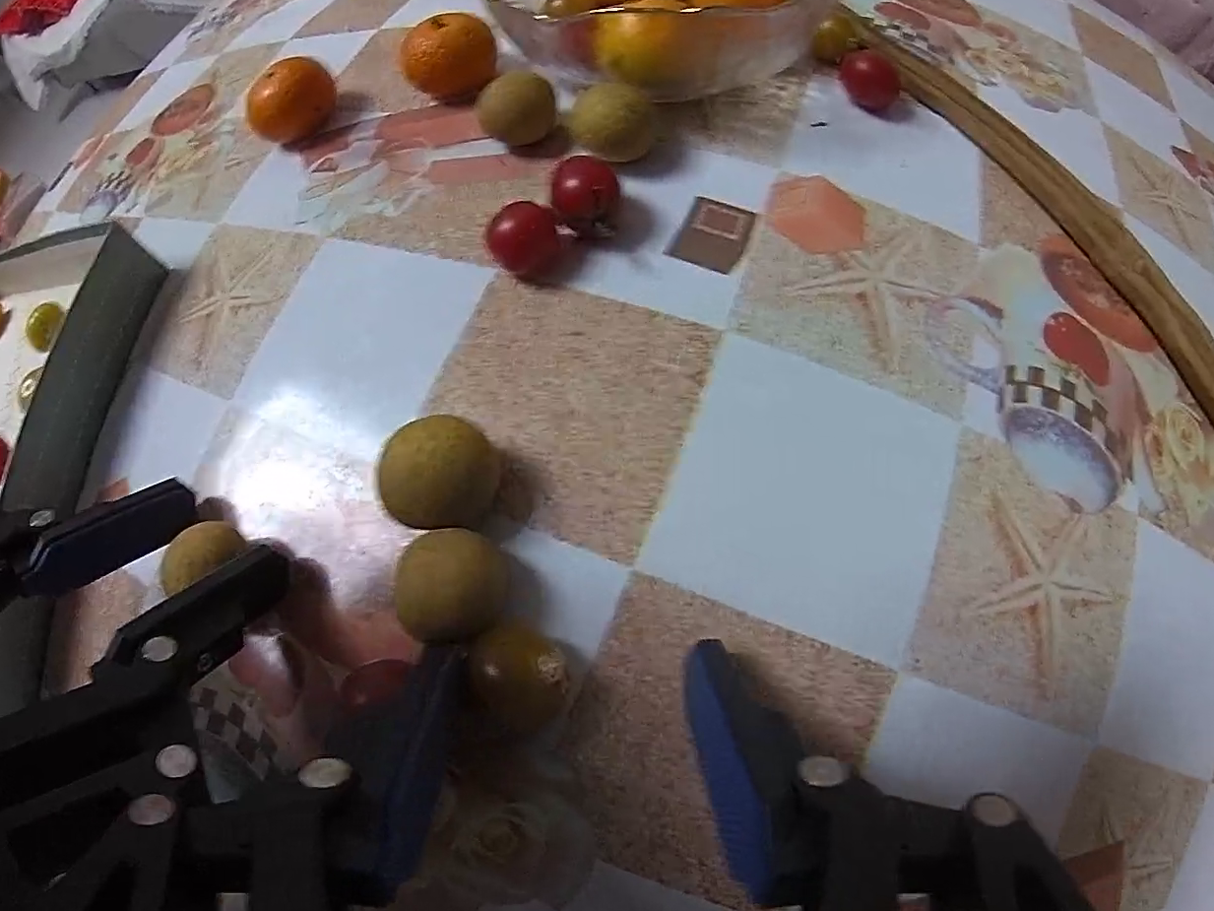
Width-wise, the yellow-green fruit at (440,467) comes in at 0.027 metres.
